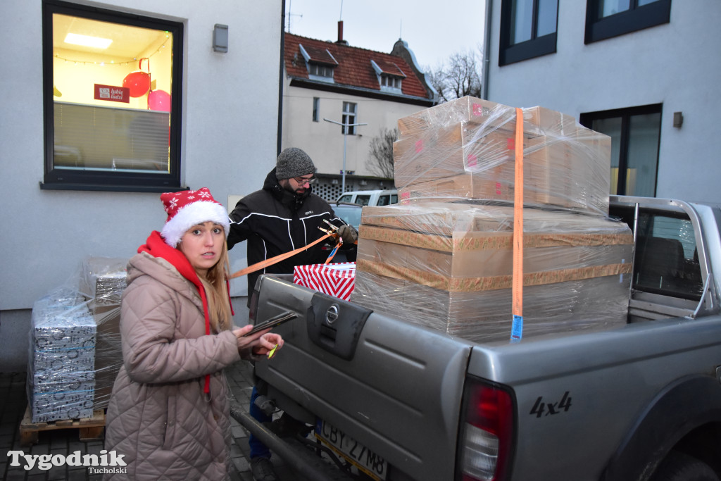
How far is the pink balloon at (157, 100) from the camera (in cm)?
547.7
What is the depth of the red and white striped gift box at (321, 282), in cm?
304.7
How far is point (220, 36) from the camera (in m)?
5.371
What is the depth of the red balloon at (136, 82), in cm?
546.5
